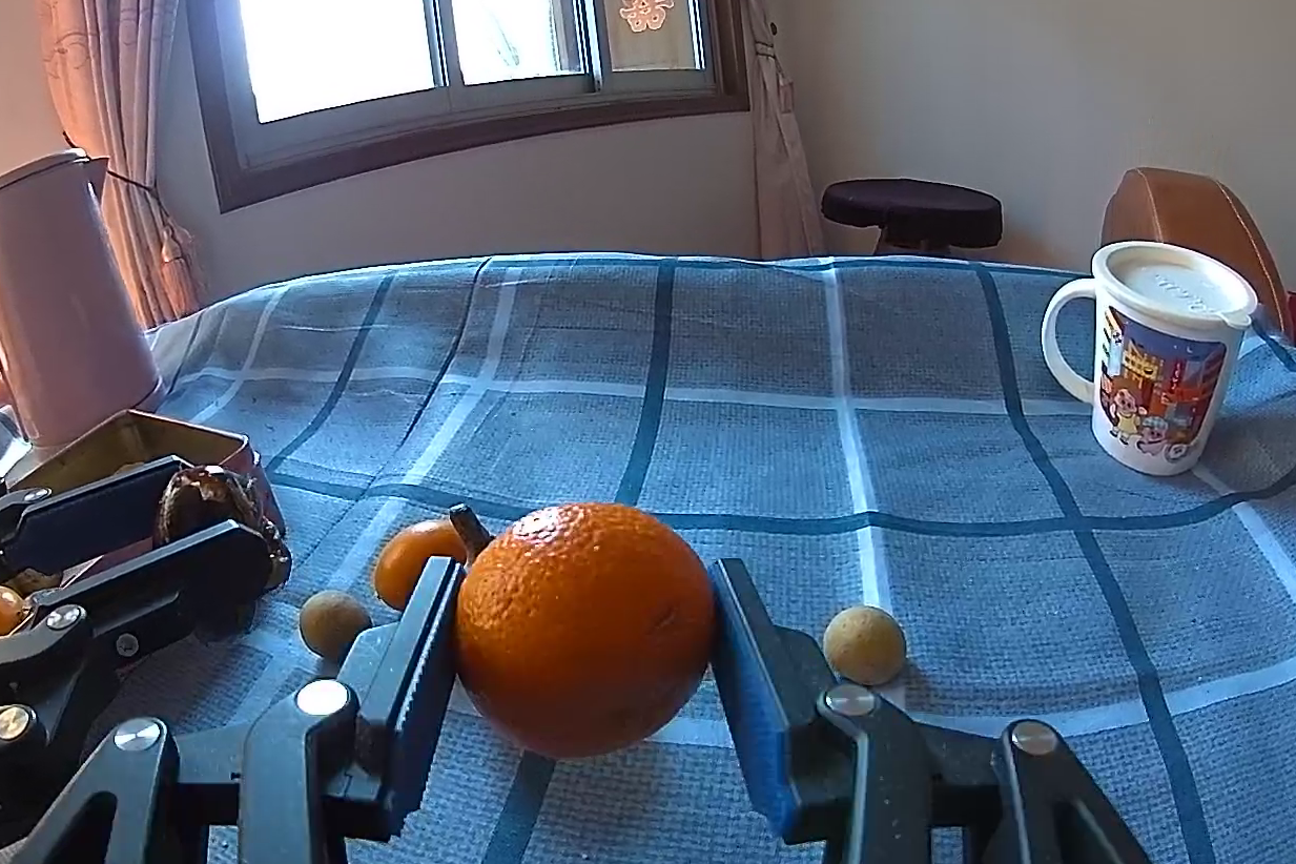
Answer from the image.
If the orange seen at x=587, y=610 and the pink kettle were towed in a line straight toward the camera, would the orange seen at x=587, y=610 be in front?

Yes

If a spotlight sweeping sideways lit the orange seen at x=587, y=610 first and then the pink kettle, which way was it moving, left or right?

Left

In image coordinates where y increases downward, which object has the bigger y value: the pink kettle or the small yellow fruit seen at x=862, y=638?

The small yellow fruit

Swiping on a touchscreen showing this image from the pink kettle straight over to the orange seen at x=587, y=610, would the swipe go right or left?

Right

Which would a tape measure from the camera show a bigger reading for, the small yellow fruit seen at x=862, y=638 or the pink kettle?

The pink kettle

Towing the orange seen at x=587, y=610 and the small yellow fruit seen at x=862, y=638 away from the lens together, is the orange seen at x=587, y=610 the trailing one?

Yes

